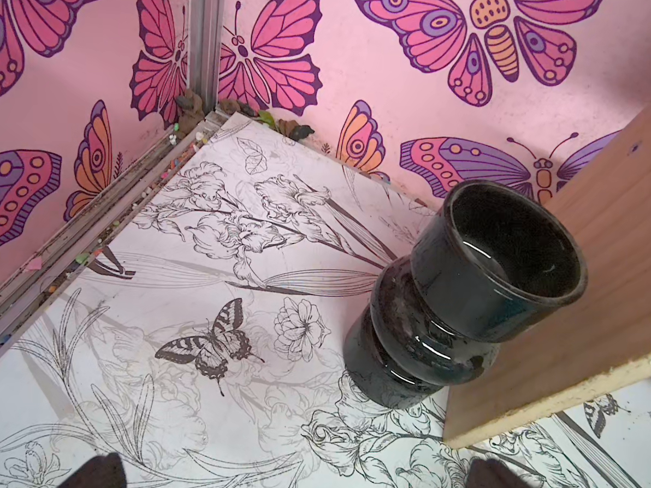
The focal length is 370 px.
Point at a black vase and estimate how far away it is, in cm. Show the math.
Position in the image: (412, 327)
Endpoints: (350, 374), (551, 215)
Span in the image = √((551 - 350)² + (374 - 215)²) = 256 px
True span ≈ 19.2 cm
Depth = focal length × true span / span in the image = 370 × 19.2 / 256 = 27.8 cm
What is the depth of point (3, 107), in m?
0.287
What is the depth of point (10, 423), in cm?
26.1
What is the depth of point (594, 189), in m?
0.288
